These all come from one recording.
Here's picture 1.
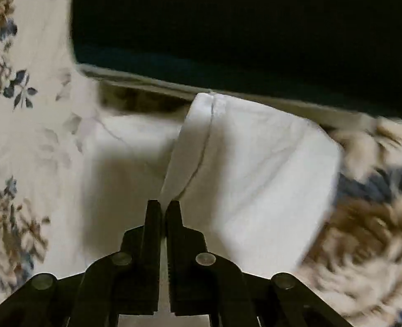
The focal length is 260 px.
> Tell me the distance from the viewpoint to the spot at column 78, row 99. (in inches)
9.9 inches
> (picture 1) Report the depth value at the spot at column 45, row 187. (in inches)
9.8 inches
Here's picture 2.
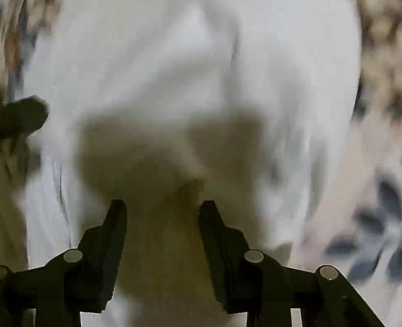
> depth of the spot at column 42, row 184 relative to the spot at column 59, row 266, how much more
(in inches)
3.6 inches
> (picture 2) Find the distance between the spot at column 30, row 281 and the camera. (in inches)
2.3 inches
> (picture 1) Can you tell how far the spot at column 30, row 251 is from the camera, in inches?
9.6 inches
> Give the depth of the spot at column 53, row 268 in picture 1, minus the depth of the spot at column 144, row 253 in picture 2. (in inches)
3.8 inches
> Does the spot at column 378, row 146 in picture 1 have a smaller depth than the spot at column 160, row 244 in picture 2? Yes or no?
No
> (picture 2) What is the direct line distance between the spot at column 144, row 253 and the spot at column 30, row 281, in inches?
3.3 inches
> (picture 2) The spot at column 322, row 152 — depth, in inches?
4.3 inches
